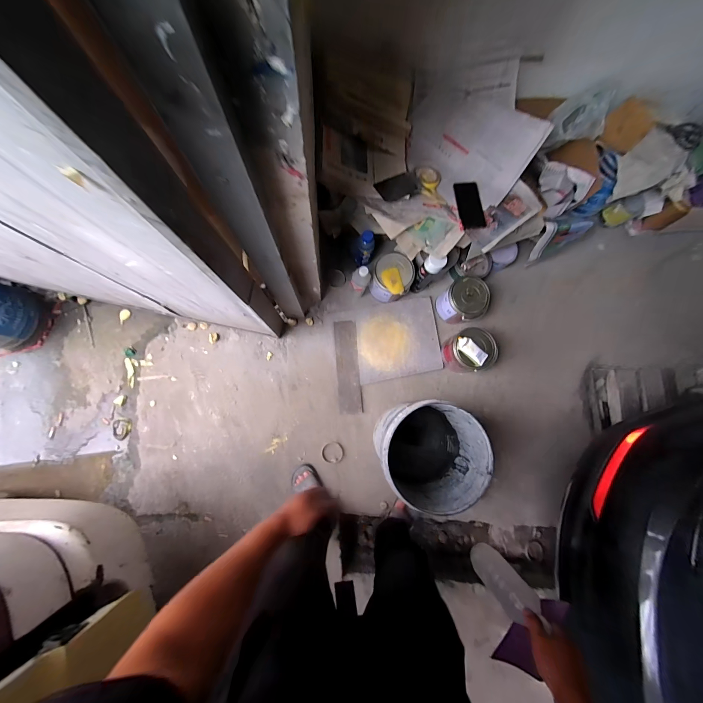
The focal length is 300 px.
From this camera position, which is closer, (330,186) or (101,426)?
(330,186)

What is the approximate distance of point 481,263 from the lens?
124.1 centimetres

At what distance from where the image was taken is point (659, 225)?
53.24 inches

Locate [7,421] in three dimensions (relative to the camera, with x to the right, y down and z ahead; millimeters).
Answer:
(-1403, 285, 1227)

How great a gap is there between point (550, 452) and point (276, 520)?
1.20 metres

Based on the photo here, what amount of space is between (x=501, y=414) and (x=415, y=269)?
70.5cm

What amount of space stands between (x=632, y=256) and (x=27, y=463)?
2912mm

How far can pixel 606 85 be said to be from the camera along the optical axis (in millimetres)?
1010

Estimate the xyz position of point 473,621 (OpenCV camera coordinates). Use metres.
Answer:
(0.450, 0.992, 1.108)

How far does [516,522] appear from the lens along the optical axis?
117.9cm

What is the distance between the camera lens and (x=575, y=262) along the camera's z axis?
52.11 inches

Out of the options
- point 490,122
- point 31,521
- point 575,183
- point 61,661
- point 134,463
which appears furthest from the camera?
point 134,463

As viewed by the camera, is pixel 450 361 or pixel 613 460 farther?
pixel 450 361

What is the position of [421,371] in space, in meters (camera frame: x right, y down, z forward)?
(0.289, 0.082, 1.243)

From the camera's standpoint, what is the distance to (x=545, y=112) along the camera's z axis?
41.83 inches

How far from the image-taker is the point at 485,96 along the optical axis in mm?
1009

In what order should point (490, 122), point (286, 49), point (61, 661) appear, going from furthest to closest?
point (490, 122) > point (61, 661) > point (286, 49)

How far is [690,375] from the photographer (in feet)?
4.44

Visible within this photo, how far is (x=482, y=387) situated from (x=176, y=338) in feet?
4.35

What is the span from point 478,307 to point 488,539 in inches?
41.66

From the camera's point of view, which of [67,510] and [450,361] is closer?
[67,510]

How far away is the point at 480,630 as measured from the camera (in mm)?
1098

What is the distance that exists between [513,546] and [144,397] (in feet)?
5.79
